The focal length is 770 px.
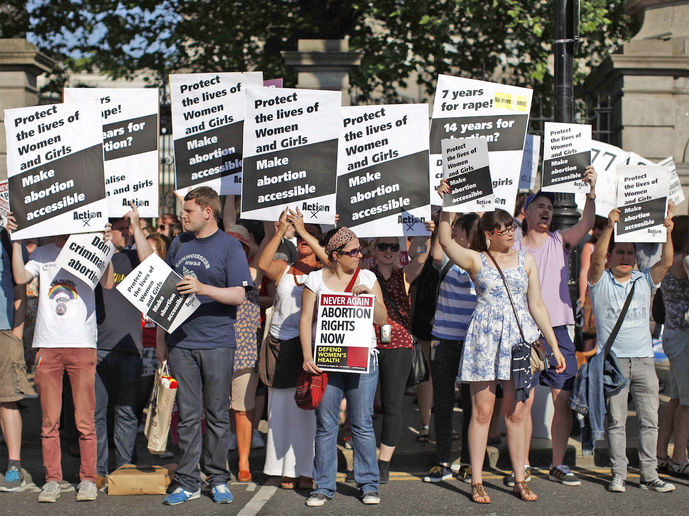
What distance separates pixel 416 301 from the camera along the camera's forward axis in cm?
677

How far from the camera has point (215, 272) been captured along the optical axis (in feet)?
17.8

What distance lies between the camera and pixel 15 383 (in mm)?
5816

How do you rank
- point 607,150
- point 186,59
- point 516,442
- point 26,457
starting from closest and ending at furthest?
point 516,442
point 26,457
point 607,150
point 186,59

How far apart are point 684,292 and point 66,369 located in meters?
4.70

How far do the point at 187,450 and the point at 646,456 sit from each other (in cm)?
334

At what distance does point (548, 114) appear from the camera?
15.0 meters

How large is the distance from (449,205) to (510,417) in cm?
156

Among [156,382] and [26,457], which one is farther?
[26,457]

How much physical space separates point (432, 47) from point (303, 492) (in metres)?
8.91

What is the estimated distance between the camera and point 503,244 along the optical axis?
17.7 feet

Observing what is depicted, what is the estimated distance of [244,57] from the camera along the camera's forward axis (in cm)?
1425

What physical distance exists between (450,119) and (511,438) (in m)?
2.61

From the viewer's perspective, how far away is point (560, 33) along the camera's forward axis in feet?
24.7

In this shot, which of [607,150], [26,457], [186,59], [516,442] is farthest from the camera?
[186,59]

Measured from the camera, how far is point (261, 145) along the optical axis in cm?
605

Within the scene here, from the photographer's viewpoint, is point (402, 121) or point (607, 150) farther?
point (607, 150)

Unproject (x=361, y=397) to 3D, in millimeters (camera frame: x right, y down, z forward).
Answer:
(120, 989, 5434)

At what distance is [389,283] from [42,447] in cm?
287

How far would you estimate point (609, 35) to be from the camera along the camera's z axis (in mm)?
14742

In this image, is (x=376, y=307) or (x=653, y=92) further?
(x=653, y=92)

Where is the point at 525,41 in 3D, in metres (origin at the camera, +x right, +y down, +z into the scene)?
(2.91, -3.48, 12.31)

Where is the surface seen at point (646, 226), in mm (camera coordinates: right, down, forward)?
(2330, -242, 5906)
